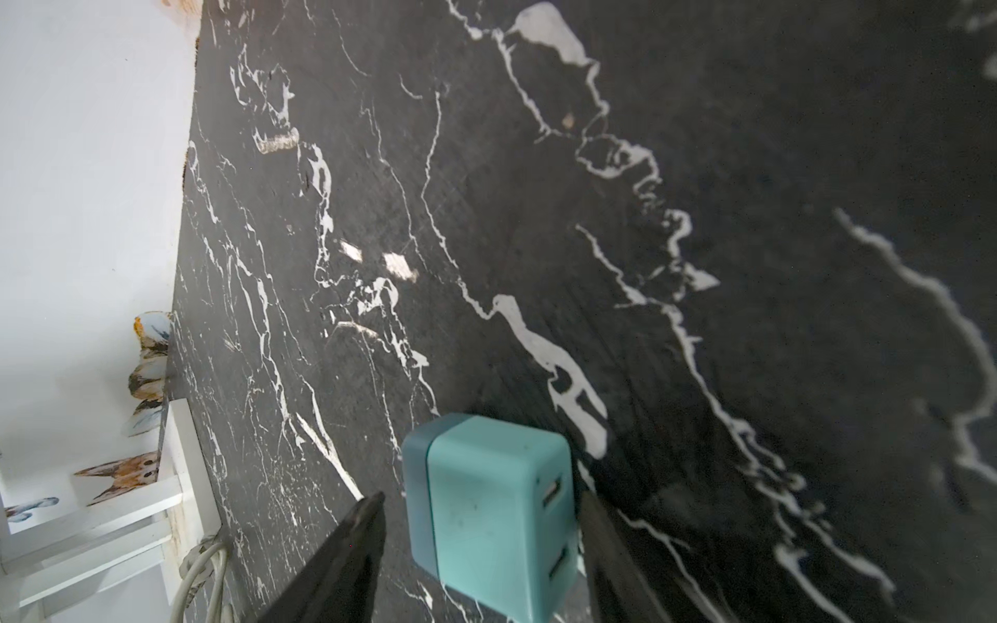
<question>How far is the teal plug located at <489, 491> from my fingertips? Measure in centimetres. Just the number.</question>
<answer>1.1</answer>
